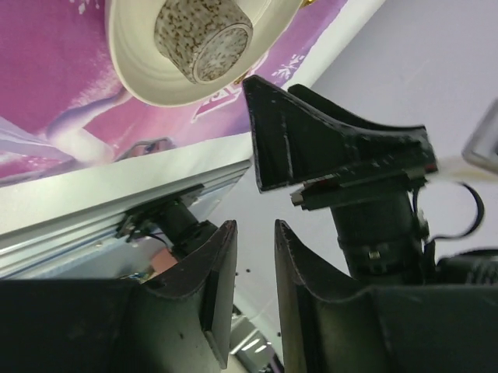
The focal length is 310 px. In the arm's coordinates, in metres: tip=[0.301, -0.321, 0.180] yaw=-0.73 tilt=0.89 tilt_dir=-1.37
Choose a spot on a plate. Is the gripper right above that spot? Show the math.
Plate: pixel (148, 74)
Spot straight below the gripper: (64, 33)
Gap right in the picture: about 0.028 m
Gap up in the picture: about -0.065 m
Picture right, in the arm's axes = (cos(yaw), sin(yaw)) = (cos(-0.73), sin(-0.73)) = (0.745, -0.667)
Picture up, in the arm's axes = (-sin(yaw), cos(yaw)) = (0.667, 0.745)
Move = gap right * picture right + gap up * picture up = 0.028 * (0.745, -0.667) + (-0.065) * (0.667, 0.745) = (-0.022, -0.067) m
Goal = tip + move = (0.301, -0.321) + (-0.022, -0.067) = (0.279, -0.388) m
Length of the move = sqrt((-0.022)^2 + (-0.067)^2) = 0.071 m
Lined up (within 0.02 m)? 0.071 >= 0.02, so no
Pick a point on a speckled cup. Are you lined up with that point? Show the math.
Speckled cup: pixel (205, 35)
Spot straight below the gripper: (64, 33)
Gap right in the picture: about 0.069 m
Gap up in the picture: about -0.028 m
Picture right, in the arm's axes = (cos(yaw), sin(yaw)) = (cos(-0.73), sin(-0.73)) = (0.745, -0.667)
Picture up, in the arm's axes = (-sin(yaw), cos(yaw)) = (0.667, 0.745)
Move = gap right * picture right + gap up * picture up = 0.069 * (0.745, -0.667) + (-0.028) * (0.667, 0.745) = (0.033, -0.067) m
Goal = tip + move = (0.301, -0.321) + (0.033, -0.067) = (0.334, -0.388) m
Length of the move = sqrt(0.033^2 + (-0.067)^2) = 0.075 m
Lined up (within 0.02 m)? 0.075 >= 0.02, so no
